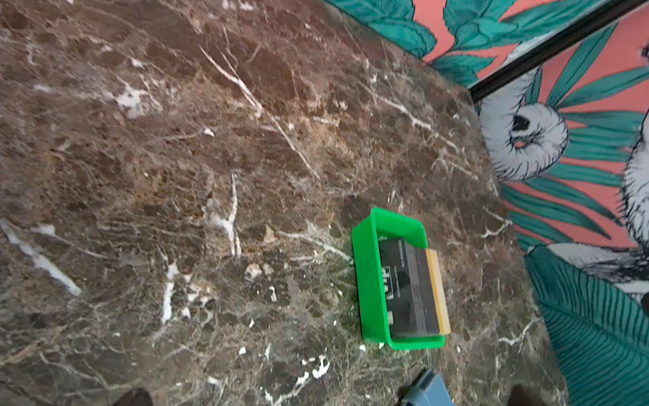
Between the surface at (571, 150) and the surface at (193, 232), the one lying at greater depth is the surface at (571, 150).
The surface at (314, 158) and the surface at (227, 334) sit about 200 mm from each other.
The estimated depth of the surface at (101, 140) from the camera is 260 mm.
The real-world distance between the surface at (552, 173) and the surface at (257, 60) is approximately 669 mm.
The scene depth at the surface at (227, 334) is 275 mm.
The surface at (314, 158) is at a depth of 403 mm.
